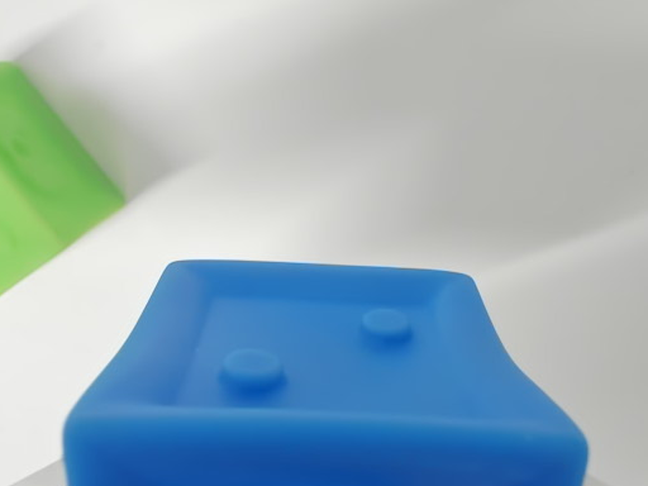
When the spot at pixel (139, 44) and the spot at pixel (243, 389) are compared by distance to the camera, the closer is the spot at pixel (243, 389).
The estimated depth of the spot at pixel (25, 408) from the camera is 23.9 cm.
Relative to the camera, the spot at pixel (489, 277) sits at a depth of 22.1 cm.
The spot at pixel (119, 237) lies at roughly 21.9 cm from the camera.
